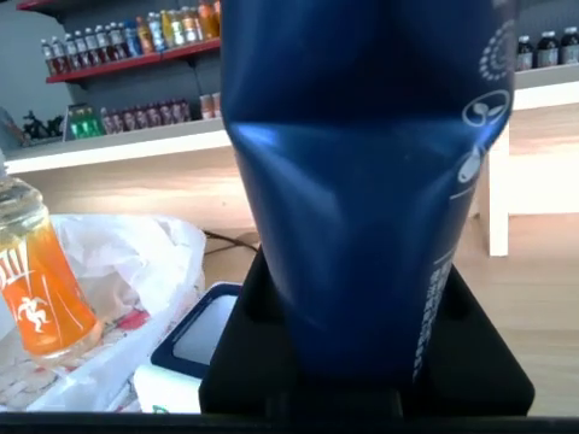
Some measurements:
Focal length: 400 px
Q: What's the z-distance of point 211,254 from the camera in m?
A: 0.596 m or so.
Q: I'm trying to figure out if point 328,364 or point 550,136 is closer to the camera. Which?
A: Point 328,364 is the nearer one.
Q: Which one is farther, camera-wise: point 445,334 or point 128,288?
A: Looks like point 128,288.
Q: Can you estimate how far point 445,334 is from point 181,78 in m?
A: It comes to 2.325 m.
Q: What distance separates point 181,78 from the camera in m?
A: I'd say 2.185 m.
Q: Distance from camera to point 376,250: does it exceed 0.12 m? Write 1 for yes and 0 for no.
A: 0
